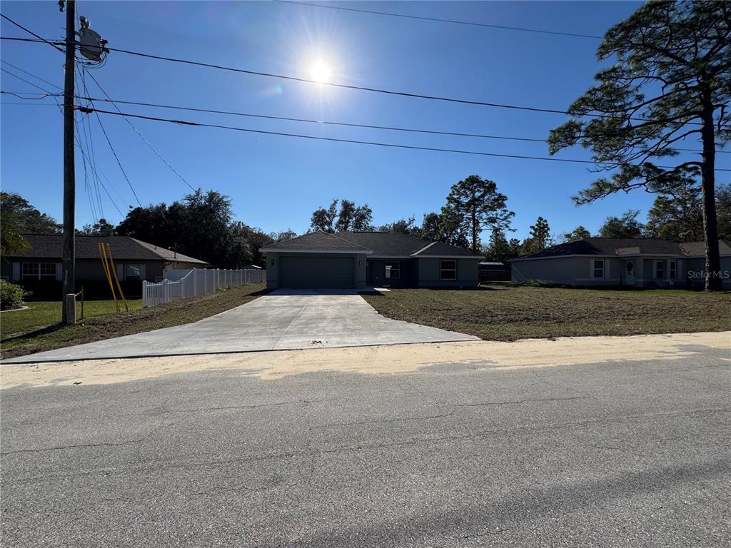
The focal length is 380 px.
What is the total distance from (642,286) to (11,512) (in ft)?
114

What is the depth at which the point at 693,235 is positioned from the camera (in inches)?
1683

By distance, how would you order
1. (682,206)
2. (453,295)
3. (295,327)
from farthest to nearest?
(682,206) > (453,295) > (295,327)

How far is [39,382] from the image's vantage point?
5500 mm

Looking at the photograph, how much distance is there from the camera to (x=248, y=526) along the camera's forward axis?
2.32 m

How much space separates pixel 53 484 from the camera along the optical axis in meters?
2.80

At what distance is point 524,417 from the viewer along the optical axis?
398 centimetres

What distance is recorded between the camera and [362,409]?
4250 millimetres

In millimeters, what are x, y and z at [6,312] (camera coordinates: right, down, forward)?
(-13075, 1415, 13961)

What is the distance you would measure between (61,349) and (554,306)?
50.1 ft

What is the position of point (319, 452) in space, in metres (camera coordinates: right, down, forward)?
(-0.39, 1.52, 3.27)

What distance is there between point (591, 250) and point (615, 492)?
3134cm

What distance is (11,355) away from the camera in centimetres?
712

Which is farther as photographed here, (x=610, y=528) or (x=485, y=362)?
(x=485, y=362)

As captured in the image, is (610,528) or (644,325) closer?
(610,528)

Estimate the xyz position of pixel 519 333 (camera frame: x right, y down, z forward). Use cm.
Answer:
(375, 145, 934)

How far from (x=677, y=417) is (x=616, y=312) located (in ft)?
35.6

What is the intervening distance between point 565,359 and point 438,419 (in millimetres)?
3785

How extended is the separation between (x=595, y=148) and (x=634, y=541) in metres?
25.8

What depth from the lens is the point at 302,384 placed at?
521cm

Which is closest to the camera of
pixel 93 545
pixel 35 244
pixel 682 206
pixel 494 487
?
pixel 93 545

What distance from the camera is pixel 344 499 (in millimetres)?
2600

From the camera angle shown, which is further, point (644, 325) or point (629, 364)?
point (644, 325)
